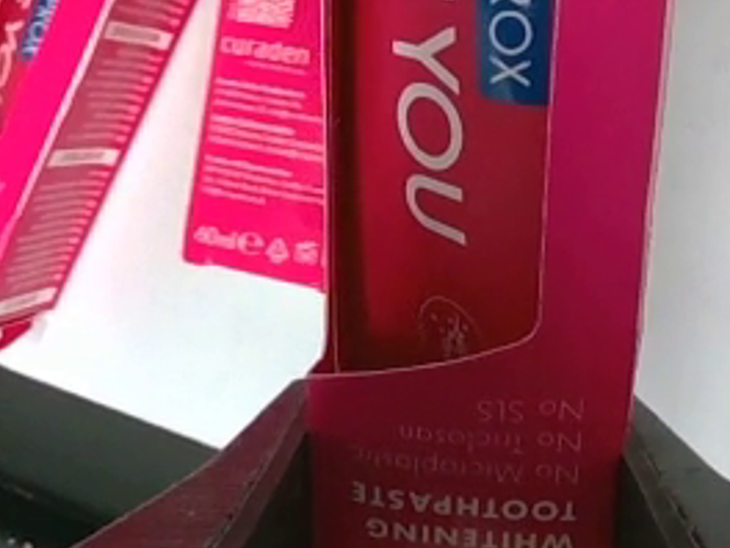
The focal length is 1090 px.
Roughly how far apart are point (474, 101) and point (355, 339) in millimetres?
32

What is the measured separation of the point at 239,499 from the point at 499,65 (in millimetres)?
49

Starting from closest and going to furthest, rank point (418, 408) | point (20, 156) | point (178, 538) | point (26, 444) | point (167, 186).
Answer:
point (178, 538) < point (418, 408) < point (20, 156) < point (167, 186) < point (26, 444)

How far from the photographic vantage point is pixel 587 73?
0.102 m

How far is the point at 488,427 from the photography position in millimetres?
116

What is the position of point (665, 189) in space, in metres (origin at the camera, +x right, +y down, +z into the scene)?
(0.063, -0.018, 0.222)

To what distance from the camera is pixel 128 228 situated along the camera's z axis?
0.873ft

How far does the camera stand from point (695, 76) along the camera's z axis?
21.7 centimetres

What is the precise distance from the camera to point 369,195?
12.1cm

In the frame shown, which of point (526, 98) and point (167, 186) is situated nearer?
point (526, 98)

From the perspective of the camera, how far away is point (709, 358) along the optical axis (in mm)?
221

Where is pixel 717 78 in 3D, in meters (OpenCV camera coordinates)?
(0.072, -0.040, 0.216)

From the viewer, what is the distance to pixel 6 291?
25.1cm

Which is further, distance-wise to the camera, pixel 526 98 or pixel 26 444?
pixel 26 444

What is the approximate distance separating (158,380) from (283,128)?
0.276 ft

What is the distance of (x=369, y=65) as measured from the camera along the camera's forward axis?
11.5 centimetres

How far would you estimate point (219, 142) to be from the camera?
0.713 ft

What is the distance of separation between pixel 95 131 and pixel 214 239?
1.87 inches

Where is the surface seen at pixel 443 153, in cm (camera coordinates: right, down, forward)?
(0.8, -1.3, 11.4)

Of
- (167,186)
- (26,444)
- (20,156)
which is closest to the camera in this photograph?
(20,156)

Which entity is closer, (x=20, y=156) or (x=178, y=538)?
(x=178, y=538)

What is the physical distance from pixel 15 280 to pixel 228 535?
0.565ft

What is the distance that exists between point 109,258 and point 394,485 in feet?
0.536
